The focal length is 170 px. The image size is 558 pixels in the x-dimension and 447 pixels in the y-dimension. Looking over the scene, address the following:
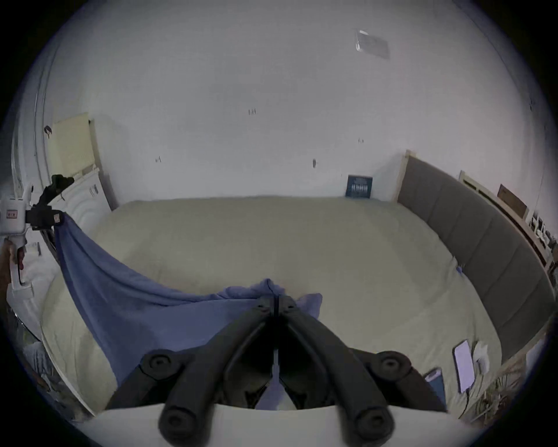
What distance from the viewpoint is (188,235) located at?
629mm

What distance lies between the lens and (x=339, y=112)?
28.52 inches

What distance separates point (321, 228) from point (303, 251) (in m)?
0.166

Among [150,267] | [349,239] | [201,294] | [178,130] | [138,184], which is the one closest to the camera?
[201,294]

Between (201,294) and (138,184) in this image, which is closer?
(201,294)

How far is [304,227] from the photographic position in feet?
2.246

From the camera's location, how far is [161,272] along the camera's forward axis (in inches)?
17.85

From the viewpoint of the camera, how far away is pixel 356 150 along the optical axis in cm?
83.6

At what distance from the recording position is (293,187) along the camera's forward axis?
97.3 centimetres

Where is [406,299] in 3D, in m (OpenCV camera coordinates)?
(0.382, 0.225, 0.365)

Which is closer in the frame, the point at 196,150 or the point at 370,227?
the point at 370,227

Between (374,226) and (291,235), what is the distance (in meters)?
0.392

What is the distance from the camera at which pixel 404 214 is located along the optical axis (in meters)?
0.741

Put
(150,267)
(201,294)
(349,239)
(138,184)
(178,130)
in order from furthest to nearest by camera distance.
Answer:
(138,184), (178,130), (349,239), (150,267), (201,294)

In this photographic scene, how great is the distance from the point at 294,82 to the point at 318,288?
92.6 centimetres

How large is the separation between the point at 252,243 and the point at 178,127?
81.9 centimetres

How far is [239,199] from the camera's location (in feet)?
3.054

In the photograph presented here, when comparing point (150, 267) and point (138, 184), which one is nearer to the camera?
point (150, 267)

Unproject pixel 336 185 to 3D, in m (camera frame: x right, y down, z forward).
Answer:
(0.351, -0.236, 0.963)

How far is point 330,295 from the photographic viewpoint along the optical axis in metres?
0.415

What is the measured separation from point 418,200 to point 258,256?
88.9 cm

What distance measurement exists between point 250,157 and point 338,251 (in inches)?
26.51

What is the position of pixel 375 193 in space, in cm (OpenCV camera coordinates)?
(65.2, -20.7, 98.1)
